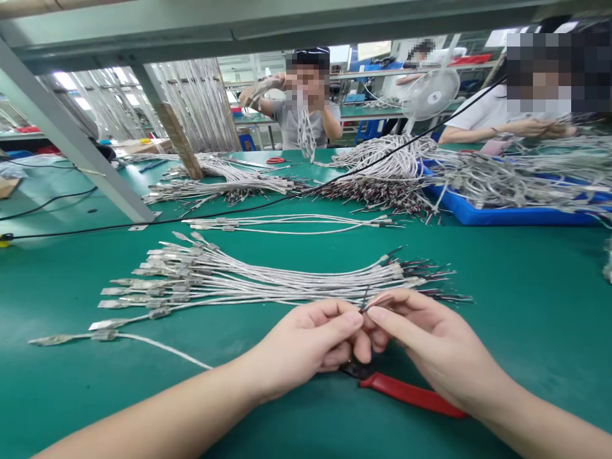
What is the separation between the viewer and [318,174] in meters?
0.80

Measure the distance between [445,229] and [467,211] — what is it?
0.210ft

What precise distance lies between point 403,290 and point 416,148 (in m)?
0.70

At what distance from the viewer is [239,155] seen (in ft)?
6.72

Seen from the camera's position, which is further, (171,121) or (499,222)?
(171,121)

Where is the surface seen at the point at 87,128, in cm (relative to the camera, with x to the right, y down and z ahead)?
(-198.4, -122.3, 158.1)

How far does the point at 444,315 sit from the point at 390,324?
5.2 cm

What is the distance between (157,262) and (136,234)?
18.5 centimetres

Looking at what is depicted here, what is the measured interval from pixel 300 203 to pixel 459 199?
37.3 centimetres

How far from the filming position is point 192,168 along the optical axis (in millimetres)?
706

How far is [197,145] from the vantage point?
186.3cm

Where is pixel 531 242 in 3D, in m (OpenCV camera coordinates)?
(0.514, 0.040, 0.510)

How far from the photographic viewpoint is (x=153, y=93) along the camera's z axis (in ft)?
1.62

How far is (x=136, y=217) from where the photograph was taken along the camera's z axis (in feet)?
1.55

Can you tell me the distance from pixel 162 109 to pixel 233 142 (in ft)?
4.83

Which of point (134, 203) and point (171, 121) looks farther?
point (171, 121)

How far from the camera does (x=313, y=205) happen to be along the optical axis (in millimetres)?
544

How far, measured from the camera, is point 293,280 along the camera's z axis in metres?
0.34

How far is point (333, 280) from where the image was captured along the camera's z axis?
0.33 metres

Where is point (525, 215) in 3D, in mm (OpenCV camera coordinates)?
(462, -40, 469)
